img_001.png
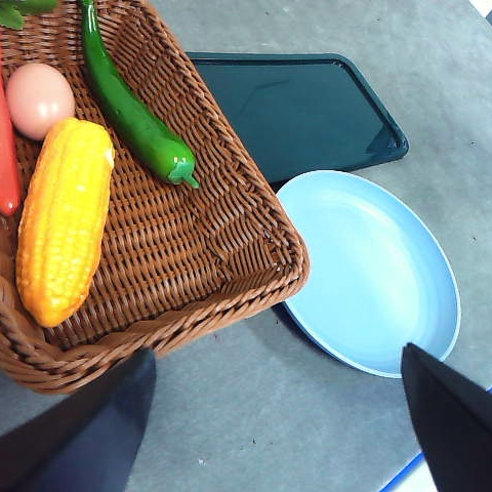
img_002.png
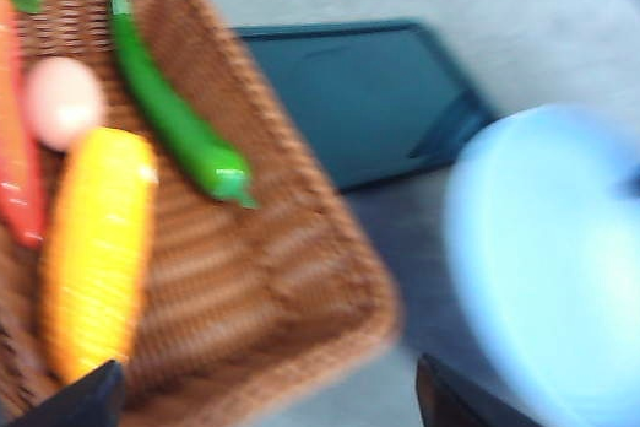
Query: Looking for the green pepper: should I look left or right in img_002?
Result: Left.
